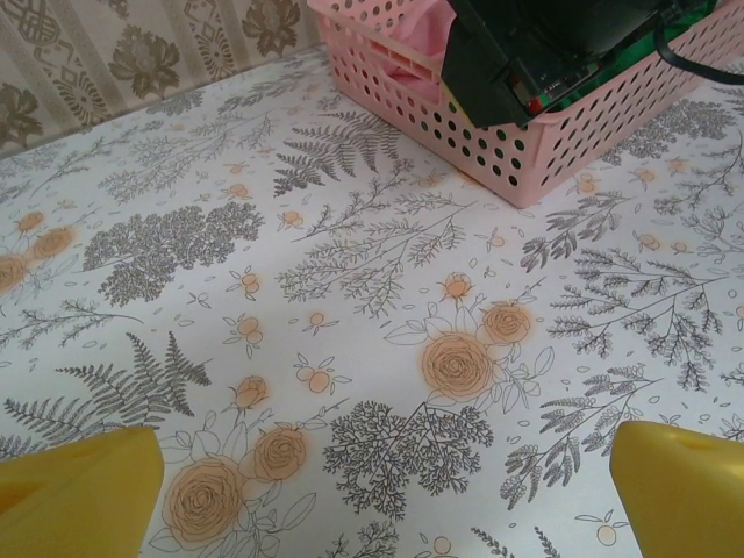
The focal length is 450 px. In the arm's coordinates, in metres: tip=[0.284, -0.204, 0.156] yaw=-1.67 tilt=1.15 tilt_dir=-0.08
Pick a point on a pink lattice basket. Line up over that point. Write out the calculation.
Pink lattice basket: pixel (517, 163)
Spot straight below the gripper: below the image
Gap right in the image ~ 0.087 m
Gap up in the image ~ 0.214 m
Image right, in the arm's axes = (cos(yaw), sin(yaw)) = (cos(-1.67), sin(-1.67)) = (-0.099, -0.995)
Image up, in the arm's axes = (-sin(yaw), cos(yaw)) = (0.995, -0.099)
Move = gap right * image right + gap up * image up = 0.087 * (-0.099, -0.995) + 0.214 * (0.995, -0.099) = (0.204, -0.108) m
Target = tip + move = (0.284, -0.204) + (0.204, -0.108) = (0.488, -0.312) m
Distance to move = sqrt(0.204**2 + (-0.108)**2) = 0.231 m
Already lined up (within 0.02 m)? 0.231 >= 0.02, so no
